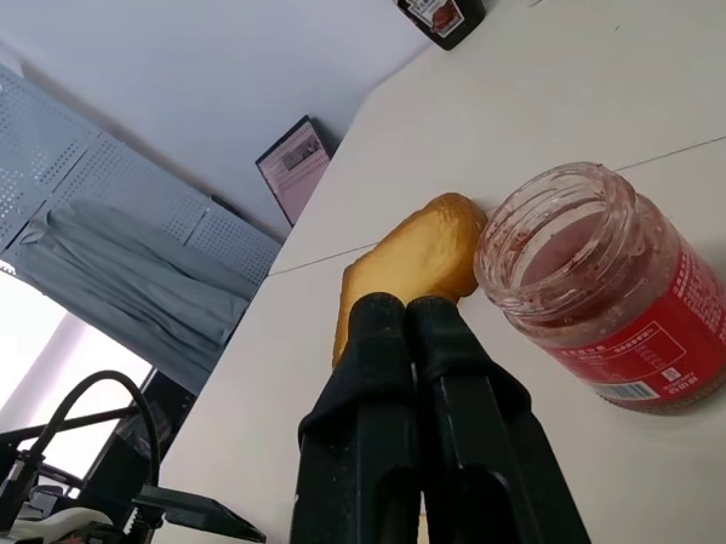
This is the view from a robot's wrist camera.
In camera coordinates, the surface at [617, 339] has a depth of 14 centimeters.
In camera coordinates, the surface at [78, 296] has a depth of 123 centimeters.
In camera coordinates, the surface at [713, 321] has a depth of 15 centimeters.
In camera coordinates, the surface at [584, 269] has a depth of 13 centimeters.
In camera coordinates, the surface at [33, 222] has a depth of 122 centimeters.
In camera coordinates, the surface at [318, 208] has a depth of 68 centimeters.
